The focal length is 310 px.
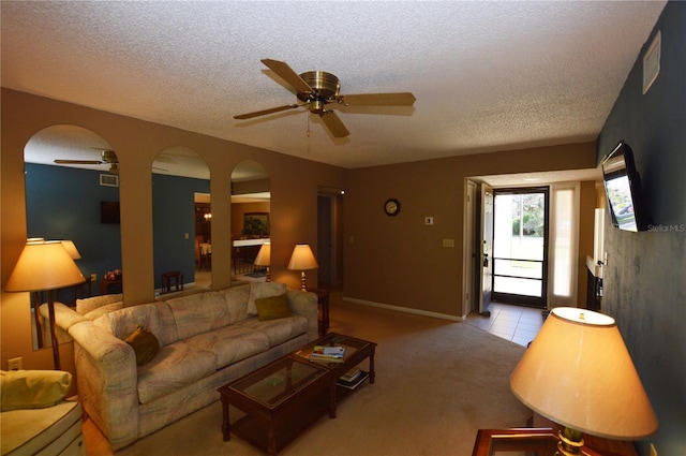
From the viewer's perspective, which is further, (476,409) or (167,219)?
(167,219)

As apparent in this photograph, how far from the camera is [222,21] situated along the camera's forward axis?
1.53 metres

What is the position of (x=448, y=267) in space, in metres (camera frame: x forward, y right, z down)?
(4.86, 1.64, 0.62)

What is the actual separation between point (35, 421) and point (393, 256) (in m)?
4.55

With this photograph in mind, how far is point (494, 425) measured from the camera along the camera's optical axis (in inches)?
93.1

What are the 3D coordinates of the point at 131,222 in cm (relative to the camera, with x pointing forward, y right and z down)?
(294, -199, -5)

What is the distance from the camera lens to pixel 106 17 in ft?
4.90

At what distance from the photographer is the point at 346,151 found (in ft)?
14.5

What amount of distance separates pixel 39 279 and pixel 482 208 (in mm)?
5204

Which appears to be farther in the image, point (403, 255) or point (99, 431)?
point (403, 255)

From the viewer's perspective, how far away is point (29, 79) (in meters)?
2.15

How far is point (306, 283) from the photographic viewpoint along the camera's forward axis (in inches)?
187

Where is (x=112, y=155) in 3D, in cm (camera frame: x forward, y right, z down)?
(282, -208, -66)

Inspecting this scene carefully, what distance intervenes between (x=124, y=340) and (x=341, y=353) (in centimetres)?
172

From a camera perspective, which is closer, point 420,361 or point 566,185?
point 420,361

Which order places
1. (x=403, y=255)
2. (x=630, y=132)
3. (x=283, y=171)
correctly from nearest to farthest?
(x=630, y=132), (x=283, y=171), (x=403, y=255)

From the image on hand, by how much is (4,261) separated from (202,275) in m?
1.55

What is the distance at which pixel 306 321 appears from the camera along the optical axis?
352cm

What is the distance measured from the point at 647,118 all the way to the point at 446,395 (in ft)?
8.00

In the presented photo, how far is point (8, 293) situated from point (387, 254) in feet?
14.9

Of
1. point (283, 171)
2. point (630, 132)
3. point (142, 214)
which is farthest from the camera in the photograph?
point (283, 171)

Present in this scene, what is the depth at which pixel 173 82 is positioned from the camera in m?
2.20

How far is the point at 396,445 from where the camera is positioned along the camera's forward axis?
7.04ft
